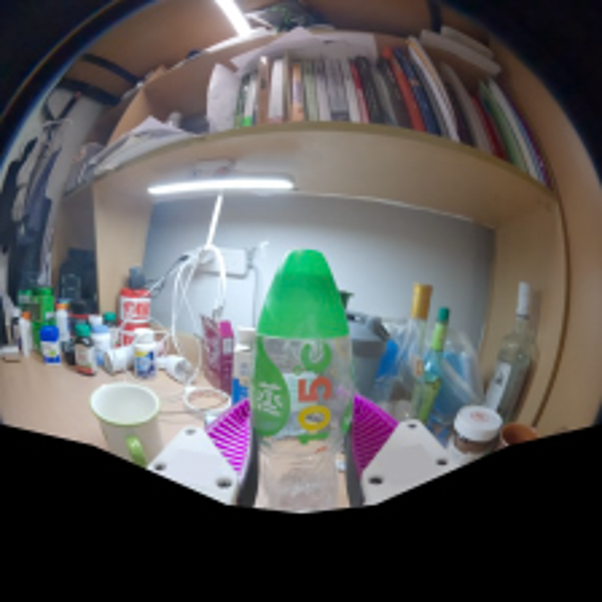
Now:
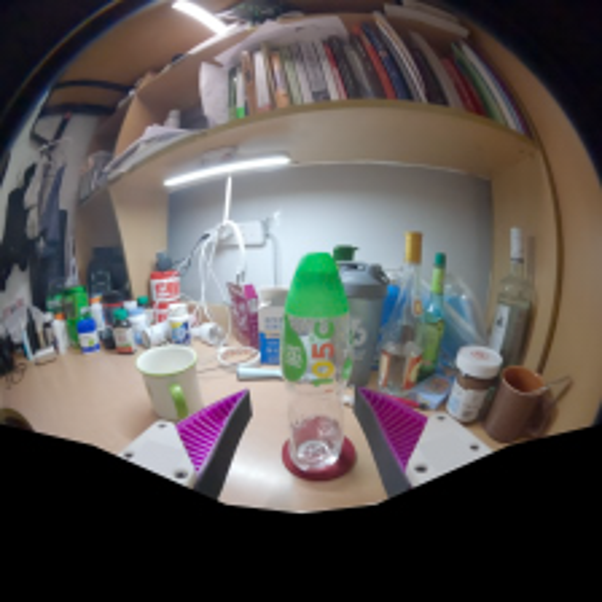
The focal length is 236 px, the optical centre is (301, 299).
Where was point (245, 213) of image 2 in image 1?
[231, 239]
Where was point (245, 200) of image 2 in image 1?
[233, 225]
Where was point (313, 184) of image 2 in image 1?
[307, 217]
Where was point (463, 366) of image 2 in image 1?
[461, 429]
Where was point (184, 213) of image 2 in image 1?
[165, 229]
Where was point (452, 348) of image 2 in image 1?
[446, 407]
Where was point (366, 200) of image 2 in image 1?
[362, 241]
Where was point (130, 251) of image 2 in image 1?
[103, 260]
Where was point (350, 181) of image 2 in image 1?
[347, 219]
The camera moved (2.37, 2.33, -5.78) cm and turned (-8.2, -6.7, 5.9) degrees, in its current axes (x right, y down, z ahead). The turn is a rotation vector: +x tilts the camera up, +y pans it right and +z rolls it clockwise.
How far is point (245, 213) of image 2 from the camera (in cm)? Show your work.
In image 1: (231, 239)
Lens distortion: too large to triangulate
Depth by eye ≈ 72.3 cm
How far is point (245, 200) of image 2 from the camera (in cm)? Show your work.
In image 1: (233, 225)
Lens distortion: too large to triangulate
Depth by eye ≈ 71.5 cm
